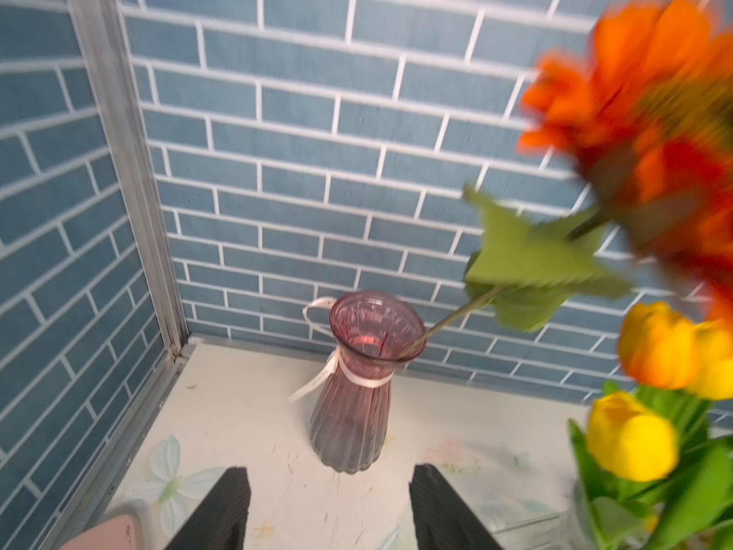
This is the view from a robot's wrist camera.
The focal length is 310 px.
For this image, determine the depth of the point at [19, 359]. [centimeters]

Approx. 26.4 cm.

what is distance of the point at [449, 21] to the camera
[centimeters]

Approx. 32.9 cm.

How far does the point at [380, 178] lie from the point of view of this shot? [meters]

Approx. 0.409 m.

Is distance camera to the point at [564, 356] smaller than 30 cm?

No.

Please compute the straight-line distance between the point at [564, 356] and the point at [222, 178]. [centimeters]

Approx. 60.2 cm.

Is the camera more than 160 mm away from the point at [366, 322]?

Yes.

